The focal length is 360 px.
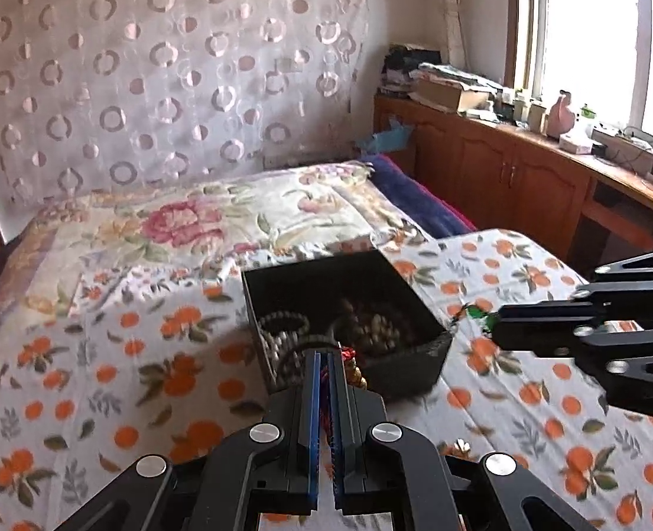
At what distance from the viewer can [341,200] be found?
1.238m

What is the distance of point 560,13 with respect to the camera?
1293mm

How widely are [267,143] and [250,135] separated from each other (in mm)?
126

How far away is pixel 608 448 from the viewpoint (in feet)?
0.660

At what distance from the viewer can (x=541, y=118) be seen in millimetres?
1436

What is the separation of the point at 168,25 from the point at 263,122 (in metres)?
0.824

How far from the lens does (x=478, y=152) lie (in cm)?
156.7

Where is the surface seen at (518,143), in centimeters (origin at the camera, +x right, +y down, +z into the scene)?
(81.9, -52.3, 133.6)

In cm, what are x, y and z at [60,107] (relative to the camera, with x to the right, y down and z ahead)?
(-143.5, -86.3, 143.9)

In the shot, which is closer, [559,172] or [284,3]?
[559,172]

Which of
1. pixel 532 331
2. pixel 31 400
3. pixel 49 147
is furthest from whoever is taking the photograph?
pixel 49 147

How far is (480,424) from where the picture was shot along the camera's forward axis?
0.240 meters

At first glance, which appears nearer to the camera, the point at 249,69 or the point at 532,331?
the point at 532,331

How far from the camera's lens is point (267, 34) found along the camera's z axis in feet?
5.668

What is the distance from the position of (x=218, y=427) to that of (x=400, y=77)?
2.257m

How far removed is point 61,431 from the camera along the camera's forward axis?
0.691 ft

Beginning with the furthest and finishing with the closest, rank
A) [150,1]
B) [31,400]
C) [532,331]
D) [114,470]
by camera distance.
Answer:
[150,1] → [31,400] → [114,470] → [532,331]

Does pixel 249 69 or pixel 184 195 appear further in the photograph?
pixel 249 69

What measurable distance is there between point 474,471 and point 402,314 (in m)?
0.231

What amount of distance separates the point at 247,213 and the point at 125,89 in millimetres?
1220

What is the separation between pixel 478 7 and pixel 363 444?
239.3 cm

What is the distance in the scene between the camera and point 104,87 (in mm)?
1512

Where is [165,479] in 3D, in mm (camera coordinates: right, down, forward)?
(-33, 43, 59)
